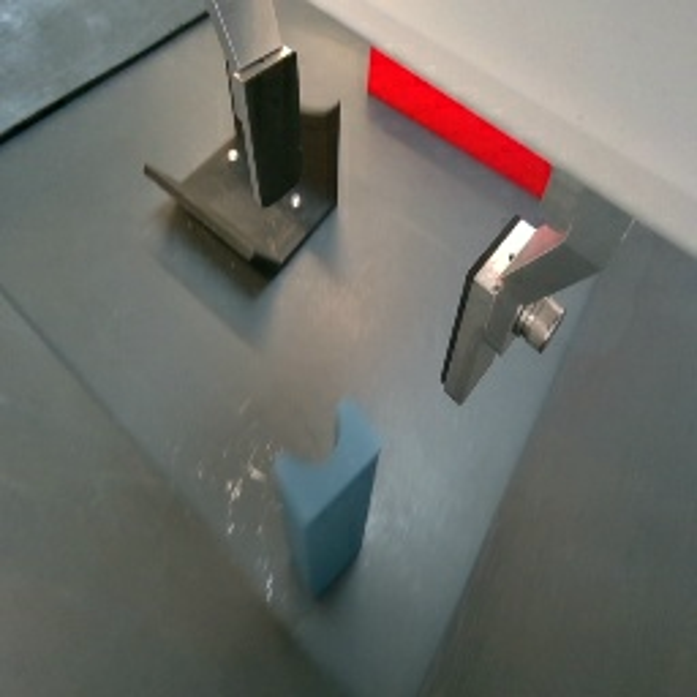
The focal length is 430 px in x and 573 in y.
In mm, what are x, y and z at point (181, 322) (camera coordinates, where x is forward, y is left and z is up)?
(319, 120, 15)

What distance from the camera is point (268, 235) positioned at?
13.83 inches

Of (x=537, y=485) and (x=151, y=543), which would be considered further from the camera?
(x=537, y=485)

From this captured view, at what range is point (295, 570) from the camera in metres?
0.244

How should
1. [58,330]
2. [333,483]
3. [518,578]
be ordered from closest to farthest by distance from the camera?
[333,483]
[518,578]
[58,330]

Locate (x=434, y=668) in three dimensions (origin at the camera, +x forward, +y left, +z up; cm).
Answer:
(21.6, -4.8, -12.3)

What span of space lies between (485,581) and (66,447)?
23.8 centimetres

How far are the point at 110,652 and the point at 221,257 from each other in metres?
0.232

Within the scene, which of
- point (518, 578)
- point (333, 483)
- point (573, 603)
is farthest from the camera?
point (518, 578)

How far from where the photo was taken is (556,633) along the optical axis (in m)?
0.188

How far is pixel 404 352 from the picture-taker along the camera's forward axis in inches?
12.30

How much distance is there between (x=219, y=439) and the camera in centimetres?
27.9

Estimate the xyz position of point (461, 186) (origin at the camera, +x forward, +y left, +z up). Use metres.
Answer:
(0.396, -0.113, 0.113)

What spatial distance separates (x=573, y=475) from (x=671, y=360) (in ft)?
0.252

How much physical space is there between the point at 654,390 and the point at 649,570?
89 millimetres

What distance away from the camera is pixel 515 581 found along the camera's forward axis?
21.7 cm

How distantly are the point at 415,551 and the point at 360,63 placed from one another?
40.8 centimetres

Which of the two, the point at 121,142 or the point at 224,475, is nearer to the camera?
the point at 224,475

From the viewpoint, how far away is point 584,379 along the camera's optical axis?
0.278 m

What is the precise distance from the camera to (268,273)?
342 millimetres

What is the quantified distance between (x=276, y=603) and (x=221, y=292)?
0.179 meters

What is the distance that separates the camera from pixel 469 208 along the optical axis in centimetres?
38.3

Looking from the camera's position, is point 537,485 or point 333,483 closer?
point 333,483
